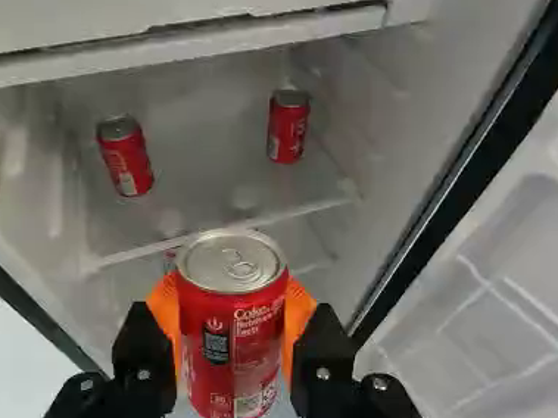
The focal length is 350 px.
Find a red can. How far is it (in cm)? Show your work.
Position in the image: (289, 106)
Opposite edges: (289, 90), (289, 162)
Size in pixels = 162 - 90 = 72 px
Real size ≈ 10.3 cm
Distance = focal length · real size / size in pixels = 350 · 10.3 / 72 = 50.1 cm
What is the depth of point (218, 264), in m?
0.166
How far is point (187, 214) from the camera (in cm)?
51.3
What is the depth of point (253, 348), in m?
0.169
